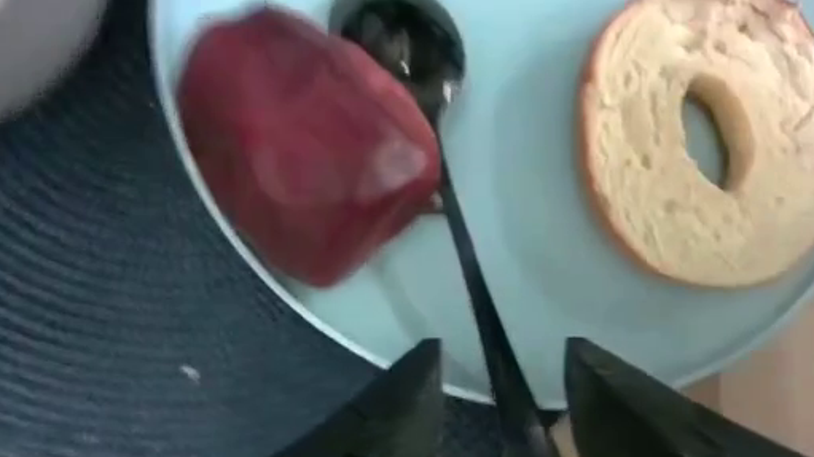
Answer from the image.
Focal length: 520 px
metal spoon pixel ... (469, 266)
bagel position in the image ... (709, 140)
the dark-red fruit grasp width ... 69 mm.
